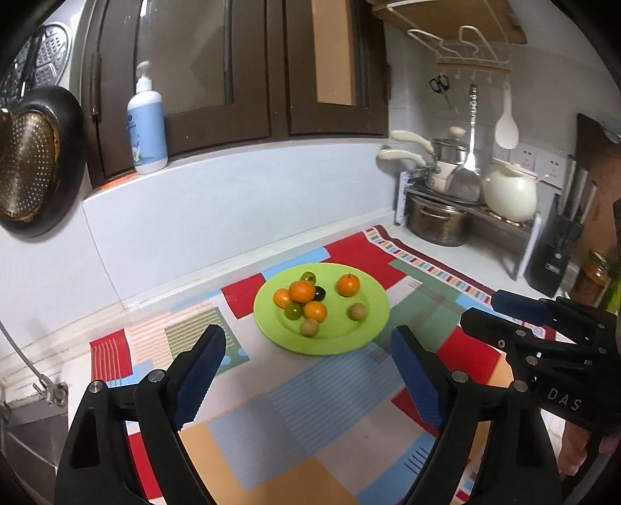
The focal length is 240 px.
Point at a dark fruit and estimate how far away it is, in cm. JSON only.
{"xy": [320, 293], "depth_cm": 39.5}
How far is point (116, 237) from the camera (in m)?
0.28
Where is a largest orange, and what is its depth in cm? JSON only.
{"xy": [300, 290], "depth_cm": 36.4}
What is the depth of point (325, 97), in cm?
47.3
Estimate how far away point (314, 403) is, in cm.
25.4
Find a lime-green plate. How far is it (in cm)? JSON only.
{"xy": [339, 333], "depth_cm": 34.3}
